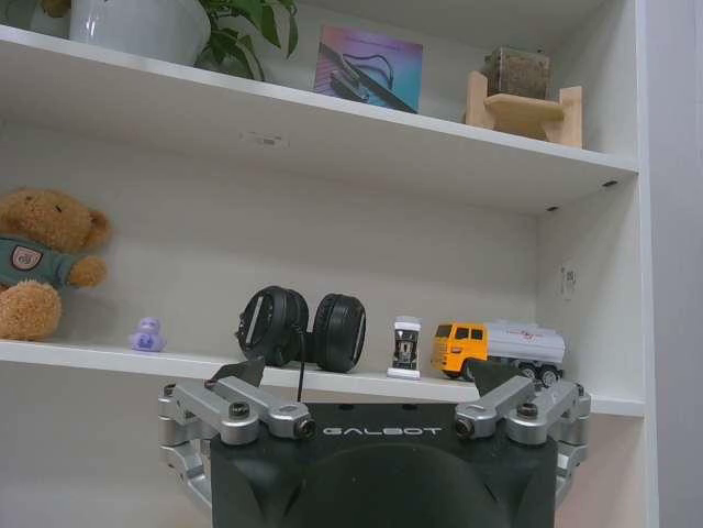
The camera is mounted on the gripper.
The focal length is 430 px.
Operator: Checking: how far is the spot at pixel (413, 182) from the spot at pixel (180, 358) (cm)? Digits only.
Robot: 46.5
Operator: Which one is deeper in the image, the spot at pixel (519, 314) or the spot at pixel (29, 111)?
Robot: spot at pixel (519, 314)
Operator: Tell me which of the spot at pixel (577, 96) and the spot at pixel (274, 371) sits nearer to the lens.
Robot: spot at pixel (274, 371)
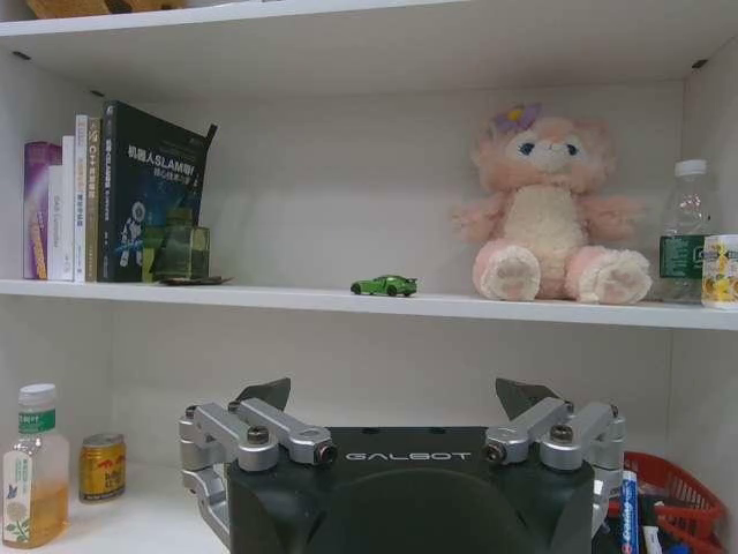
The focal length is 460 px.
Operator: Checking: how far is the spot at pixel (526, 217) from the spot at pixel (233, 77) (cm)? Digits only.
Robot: 48.8
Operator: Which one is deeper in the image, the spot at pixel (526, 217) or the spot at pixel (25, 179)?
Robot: spot at pixel (25, 179)
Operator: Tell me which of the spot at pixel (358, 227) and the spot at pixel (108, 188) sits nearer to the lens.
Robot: spot at pixel (108, 188)
